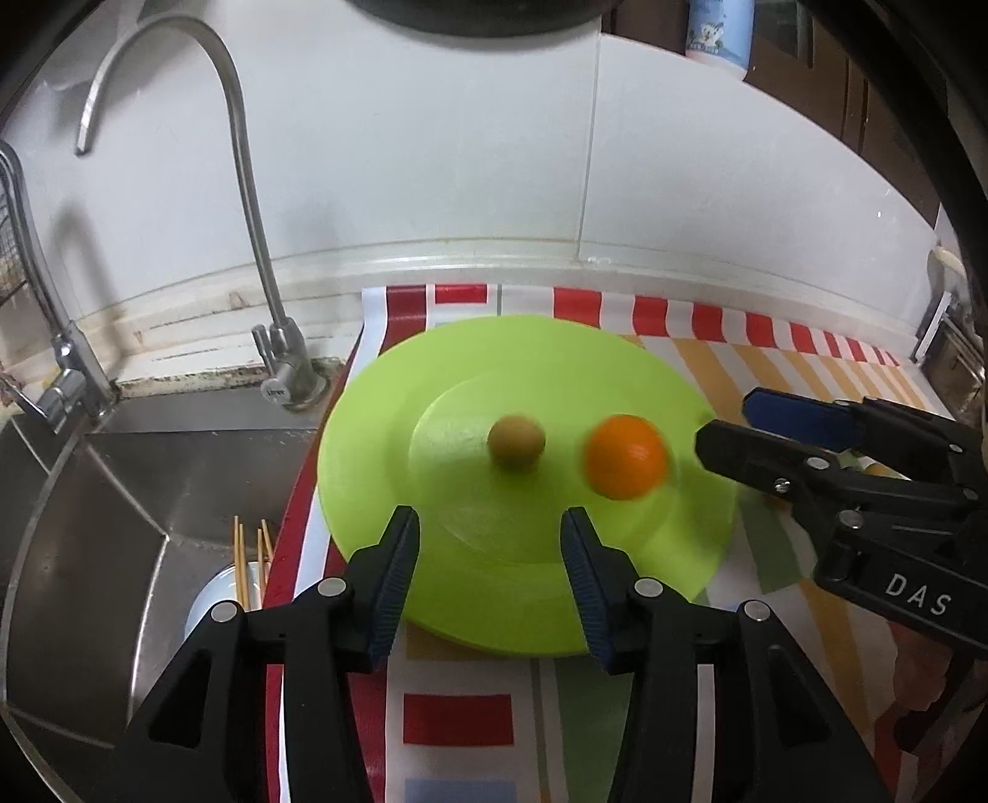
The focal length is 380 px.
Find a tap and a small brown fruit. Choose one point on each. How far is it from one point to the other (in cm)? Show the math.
Tap: at (247, 204), depth ≈ 15.6 cm
Small brown fruit: at (516, 442), depth ≈ 18.0 cm
Gap across the image ≈ 19.9 cm
Depth gap = 18.0 - 15.6 = 2.4 cm
Distance = √(gap across the image² + depth gap²) = √(19.9² + 2.4²) = 20.0 cm
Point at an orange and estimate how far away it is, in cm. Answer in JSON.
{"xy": [625, 458], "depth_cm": 17.0}
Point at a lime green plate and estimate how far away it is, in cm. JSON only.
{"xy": [556, 587], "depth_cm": 14.3}
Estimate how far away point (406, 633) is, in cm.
13.6
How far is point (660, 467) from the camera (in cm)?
17.5
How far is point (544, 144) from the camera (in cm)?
22.8
